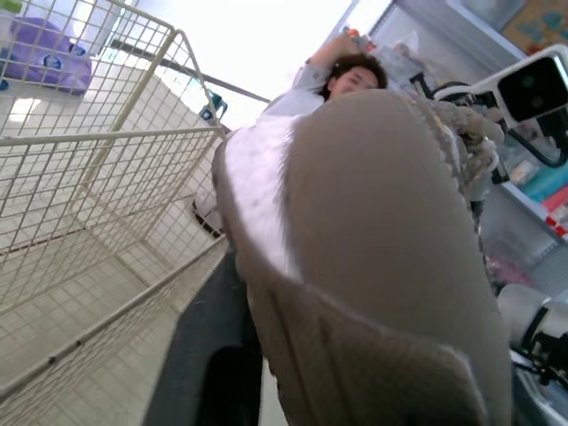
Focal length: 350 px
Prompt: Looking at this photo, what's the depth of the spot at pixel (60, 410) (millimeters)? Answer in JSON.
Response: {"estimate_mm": 239}

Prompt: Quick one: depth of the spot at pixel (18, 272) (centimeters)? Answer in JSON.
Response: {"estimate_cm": 28.2}

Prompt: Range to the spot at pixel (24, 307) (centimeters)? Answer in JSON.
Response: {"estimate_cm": 27.2}

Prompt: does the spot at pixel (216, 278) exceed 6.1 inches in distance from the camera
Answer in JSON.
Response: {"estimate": false}

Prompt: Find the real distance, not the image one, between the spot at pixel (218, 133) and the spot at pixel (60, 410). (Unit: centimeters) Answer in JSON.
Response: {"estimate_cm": 24.0}

